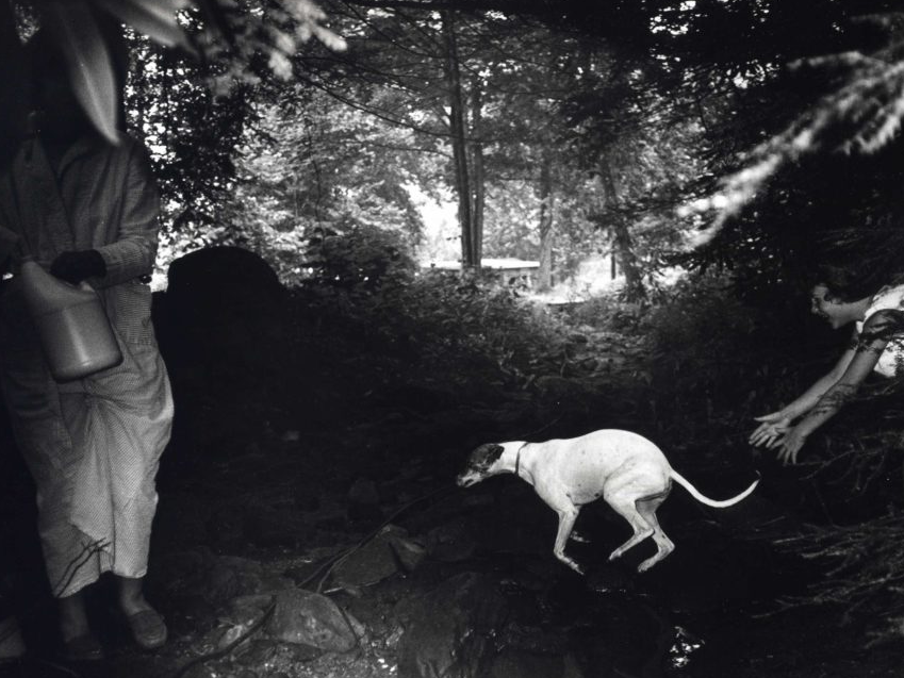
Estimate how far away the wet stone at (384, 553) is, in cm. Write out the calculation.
Endpoints: (333, 586), (406, 532)
True span ≈ 34.3 cm
Apparent span = √((406 - 333)² + (586 - 532)²) = 91 px
Focal length ≈ 720 px
Distance from the camera = focal length · true span / apparent span = 720 · 34.3 / 91 = 271.4 cm
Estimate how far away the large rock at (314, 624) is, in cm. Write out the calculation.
Endpoints: (271, 611), (362, 630)
True span ≈ 31.5 cm
Apparent span = √((362 - 271)² + (630 - 611)²) = 93 px
Distance from the camera = focal length · true span / apparent span = 720 · 31.5 / 93 = 243.9 cm
